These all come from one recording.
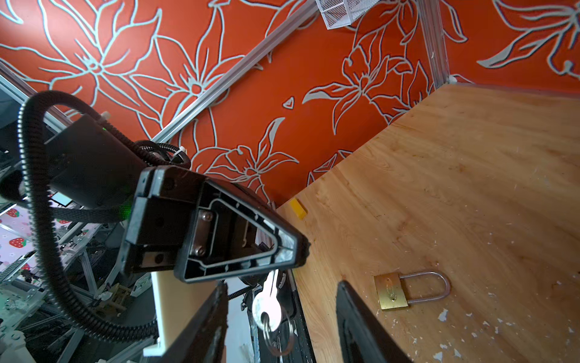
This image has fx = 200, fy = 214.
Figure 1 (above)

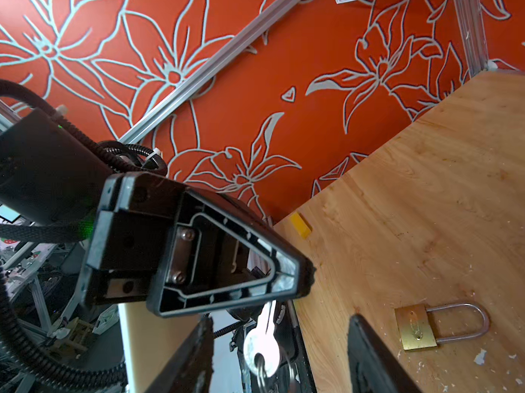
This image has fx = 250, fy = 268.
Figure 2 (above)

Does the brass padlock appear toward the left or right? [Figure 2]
right
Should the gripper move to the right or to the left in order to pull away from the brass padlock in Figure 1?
left
